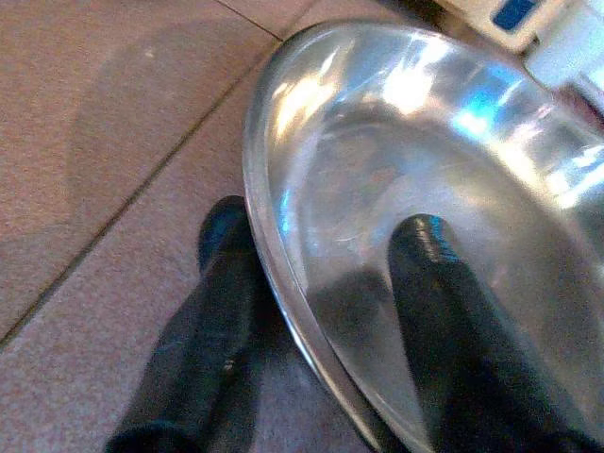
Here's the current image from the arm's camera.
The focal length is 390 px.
### What distance is the surface at (441, 193) from the camera at?
[A] 9 cm
[B] 5 cm
[C] 28 cm
[D] 16 cm
D

### distance from camera to the surface at (3, 262)?
[A] 12 cm
[B] 8 cm
B

### depth of the surface at (227, 36) relative to the surface at (28, 380), how much more
[A] 18 cm
[B] 9 cm
B

### How far is the surface at (143, 230) from me, looking through this camera?
[A] 20 cm
[B] 10 cm
B

### How far does the surface at (429, 243) lie from the point of view of this shot?
[A] 14 cm
[B] 8 cm
[C] 5 cm
[D] 23 cm
B

